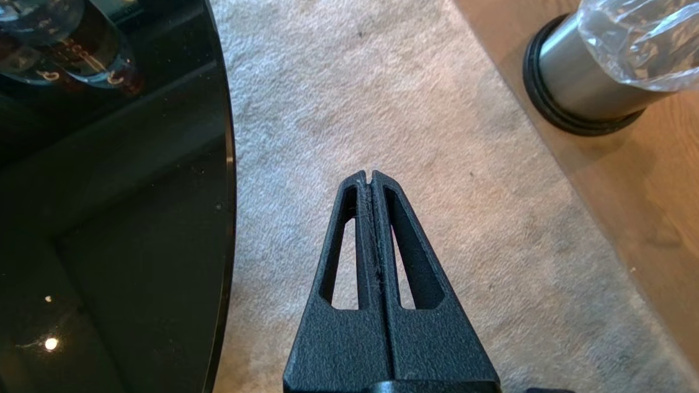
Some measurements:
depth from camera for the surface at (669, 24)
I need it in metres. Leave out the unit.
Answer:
0.455
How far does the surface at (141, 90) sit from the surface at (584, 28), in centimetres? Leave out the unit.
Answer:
51.9
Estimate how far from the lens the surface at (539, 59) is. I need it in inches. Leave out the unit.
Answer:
29.2
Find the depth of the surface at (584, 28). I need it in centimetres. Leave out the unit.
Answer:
51.7
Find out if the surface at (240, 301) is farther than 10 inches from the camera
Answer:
Yes.
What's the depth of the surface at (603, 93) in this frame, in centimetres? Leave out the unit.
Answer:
64.9
